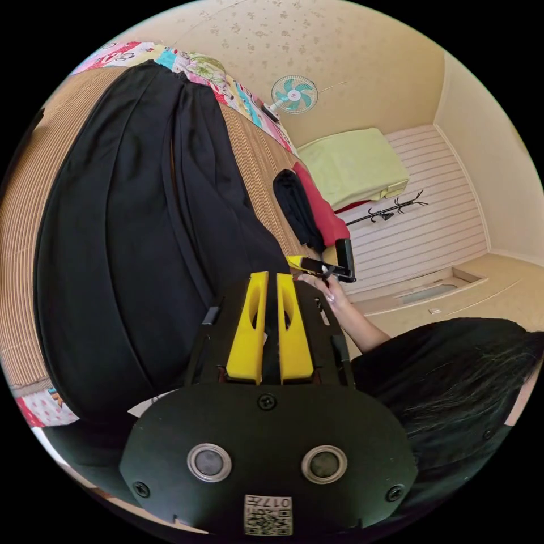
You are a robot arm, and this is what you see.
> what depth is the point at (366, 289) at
214.8 centimeters.
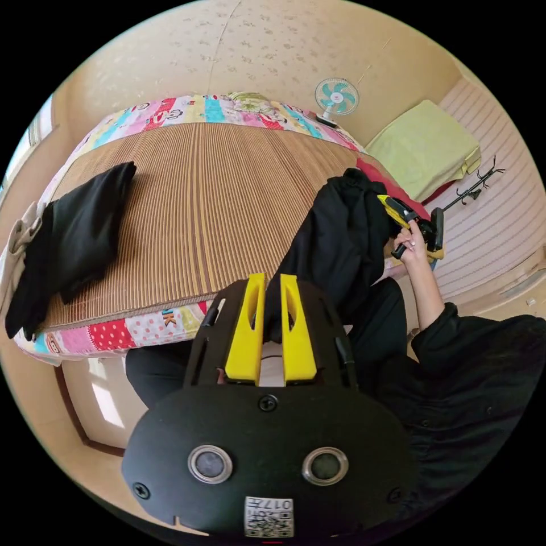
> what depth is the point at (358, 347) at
40.7 centimeters.
